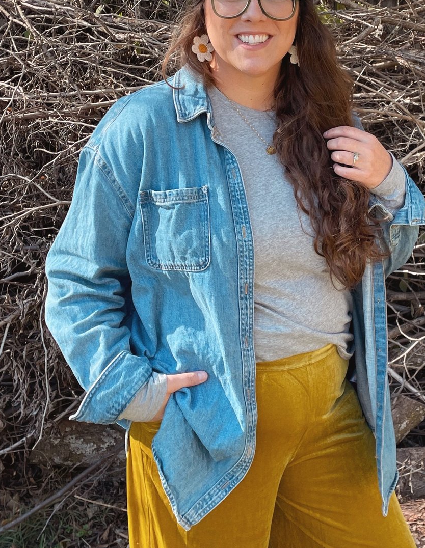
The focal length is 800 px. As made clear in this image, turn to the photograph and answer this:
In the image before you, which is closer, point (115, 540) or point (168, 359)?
point (168, 359)

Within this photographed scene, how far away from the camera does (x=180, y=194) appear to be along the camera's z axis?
1836mm

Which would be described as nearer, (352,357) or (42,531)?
(352,357)

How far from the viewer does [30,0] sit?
3.55 m

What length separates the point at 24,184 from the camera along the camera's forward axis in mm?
3483

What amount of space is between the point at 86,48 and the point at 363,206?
1.90 metres

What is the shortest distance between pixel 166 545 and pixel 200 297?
0.66 meters

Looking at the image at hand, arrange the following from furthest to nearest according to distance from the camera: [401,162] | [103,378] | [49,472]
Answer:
1. [49,472]
2. [401,162]
3. [103,378]

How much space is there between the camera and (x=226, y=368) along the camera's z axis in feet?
5.91

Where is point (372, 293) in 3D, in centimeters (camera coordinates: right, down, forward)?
(40, 5, 199)

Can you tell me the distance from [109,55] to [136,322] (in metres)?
1.74

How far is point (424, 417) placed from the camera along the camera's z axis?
3449mm

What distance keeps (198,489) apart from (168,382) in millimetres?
266

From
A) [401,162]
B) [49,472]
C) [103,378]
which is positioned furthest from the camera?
[49,472]

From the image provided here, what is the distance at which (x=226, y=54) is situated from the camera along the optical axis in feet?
6.09

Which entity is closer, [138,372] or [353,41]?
[138,372]

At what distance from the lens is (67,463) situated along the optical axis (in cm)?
374

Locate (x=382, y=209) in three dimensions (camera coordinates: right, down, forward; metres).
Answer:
(0.42, -0.16, 1.94)

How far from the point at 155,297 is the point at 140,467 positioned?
0.45 meters

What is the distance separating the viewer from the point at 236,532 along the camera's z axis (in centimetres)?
195

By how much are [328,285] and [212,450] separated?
488 mm

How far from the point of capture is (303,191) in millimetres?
1858

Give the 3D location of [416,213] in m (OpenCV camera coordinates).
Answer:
(0.50, -0.15, 1.94)
